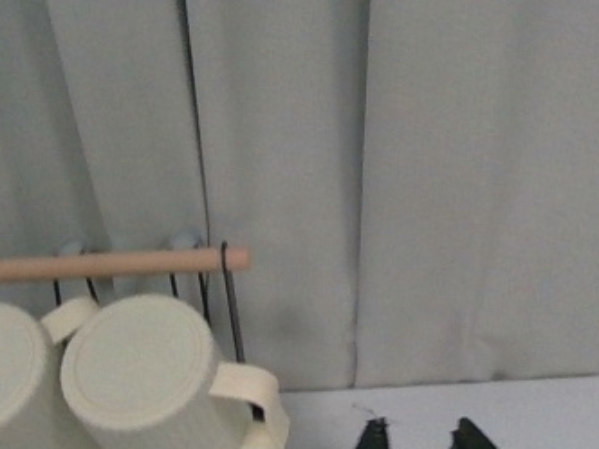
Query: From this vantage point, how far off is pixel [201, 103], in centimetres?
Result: 41.1
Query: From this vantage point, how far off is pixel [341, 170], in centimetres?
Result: 44.1
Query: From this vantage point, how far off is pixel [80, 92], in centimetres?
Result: 40.8
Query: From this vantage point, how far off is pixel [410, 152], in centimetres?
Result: 42.7
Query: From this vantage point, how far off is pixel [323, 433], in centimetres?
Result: 51.7
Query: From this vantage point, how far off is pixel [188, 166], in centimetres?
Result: 43.2
